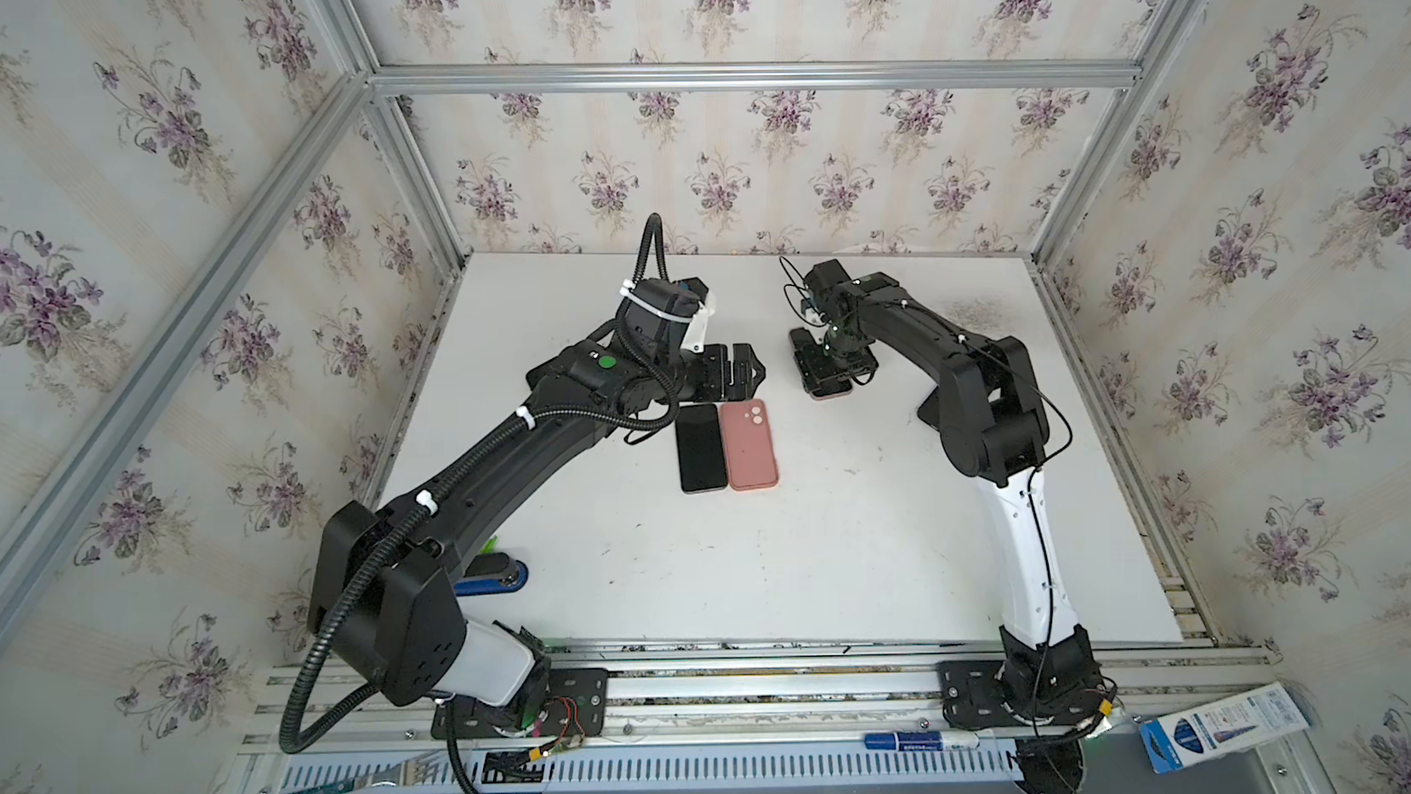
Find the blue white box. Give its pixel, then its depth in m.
(1180, 737), 0.714 m
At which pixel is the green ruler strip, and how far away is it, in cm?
(327, 788), 68.3 cm
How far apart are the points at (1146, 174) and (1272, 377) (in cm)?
38.2
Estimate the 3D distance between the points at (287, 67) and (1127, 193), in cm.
128.2
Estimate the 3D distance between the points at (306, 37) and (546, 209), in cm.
45.4
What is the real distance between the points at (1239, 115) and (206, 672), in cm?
142.5
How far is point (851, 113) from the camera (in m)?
1.08
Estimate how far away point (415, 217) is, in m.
1.13
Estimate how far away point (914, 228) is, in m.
1.25
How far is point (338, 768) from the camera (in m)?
0.70
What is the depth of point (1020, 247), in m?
1.29
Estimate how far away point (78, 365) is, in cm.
55.1
